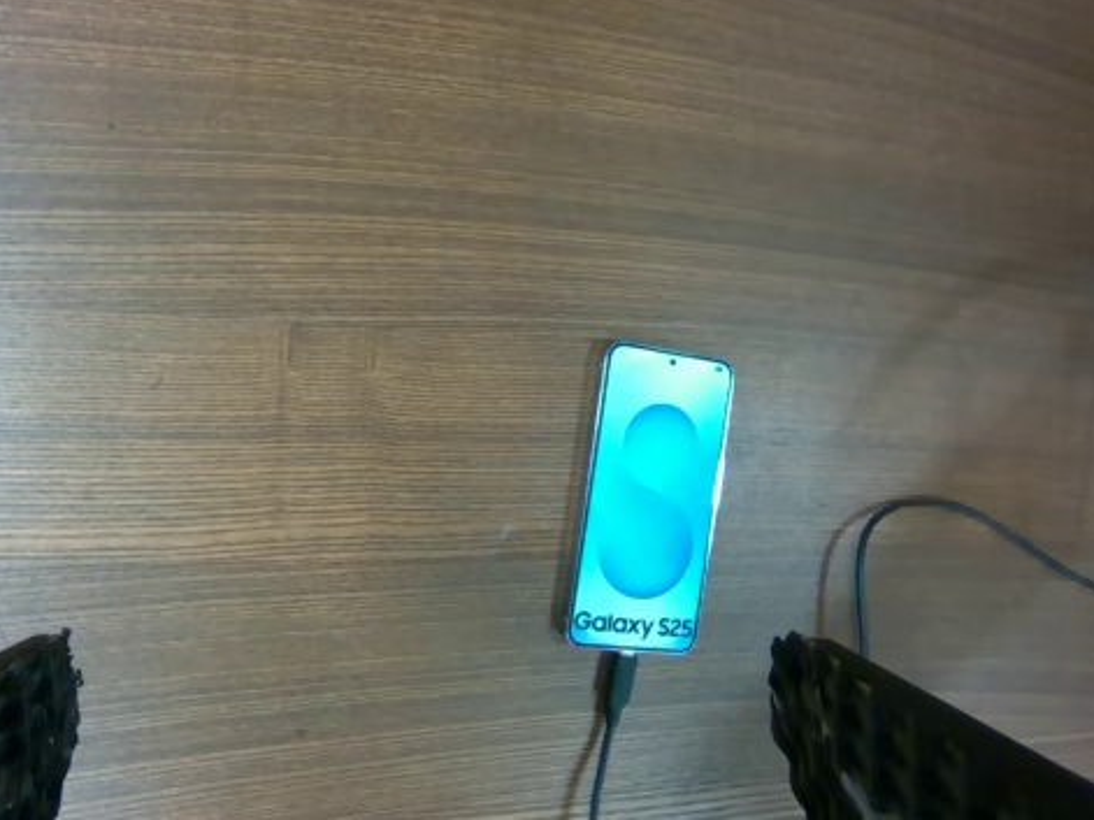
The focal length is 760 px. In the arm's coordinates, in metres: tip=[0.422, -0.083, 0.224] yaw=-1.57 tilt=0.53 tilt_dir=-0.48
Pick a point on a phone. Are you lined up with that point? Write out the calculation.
Phone: at (653, 484)
Going straight down, the gripper lands at: (294, 483)
Gap right in the image ≈ 0.171 m
Gap up in the image ≈ -0.002 m
Image right, in the arm's axes = (cos(yaw), sin(yaw)) = (cos(-1.57), sin(-1.57)) = (0.001, -1.000)
Image up, in the arm's axes = (-sin(yaw), cos(yaw)) = (1.000, 0.001)
Move = gap right × image right + gap up × image up = 0.171 × (0.001, -1.000) + (-0.002) × (1.000, 0.001) = (-0.002, -0.171) m
Target = tip + move = (0.422, -0.083) + (-0.002, -0.171) = (0.420, -0.254) m
Length of the move = √((-0.002)² + (-0.171)²) = 0.171 m
Lined up (within 0.02 m)? 0.171 ≥ 0.02, so no
